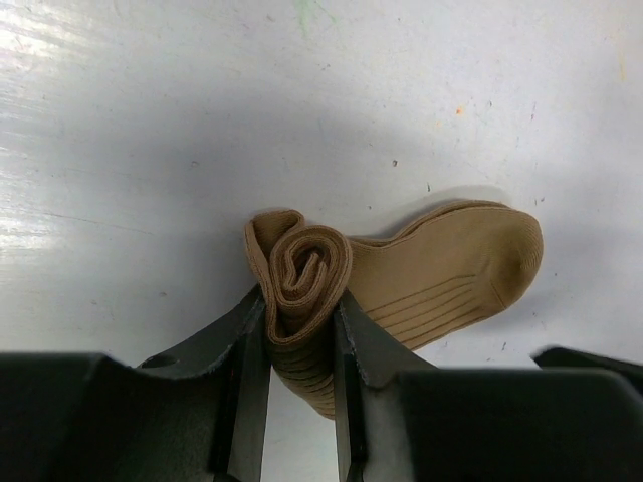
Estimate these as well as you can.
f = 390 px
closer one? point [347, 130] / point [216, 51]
Point [216, 51] sits closer.
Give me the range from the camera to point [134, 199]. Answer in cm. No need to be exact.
The depth is 13cm.
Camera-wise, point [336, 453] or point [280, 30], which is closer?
It's point [280, 30].
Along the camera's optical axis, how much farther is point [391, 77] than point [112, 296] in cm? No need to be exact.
About 3cm.
